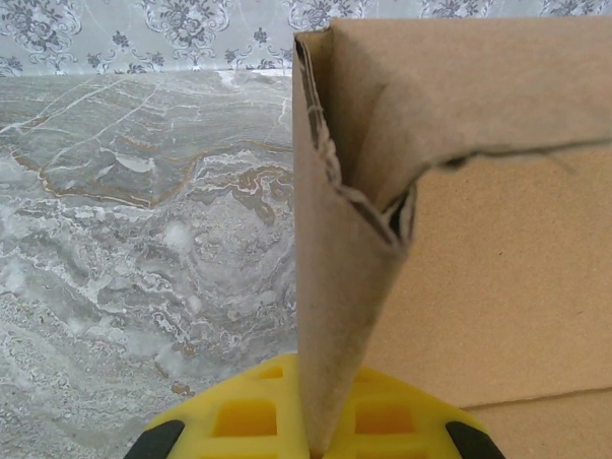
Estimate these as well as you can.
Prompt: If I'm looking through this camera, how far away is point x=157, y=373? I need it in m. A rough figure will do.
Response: Approx. 0.20 metres.

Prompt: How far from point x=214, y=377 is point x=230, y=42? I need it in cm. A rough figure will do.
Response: Approx. 28 centimetres.

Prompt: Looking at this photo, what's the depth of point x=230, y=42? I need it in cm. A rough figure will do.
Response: Approx. 35 centimetres.

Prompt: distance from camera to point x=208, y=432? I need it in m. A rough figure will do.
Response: Approx. 0.06 metres.

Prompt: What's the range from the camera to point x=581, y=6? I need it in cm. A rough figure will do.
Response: Approx. 37 centimetres.

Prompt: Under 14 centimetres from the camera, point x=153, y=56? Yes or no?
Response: No.

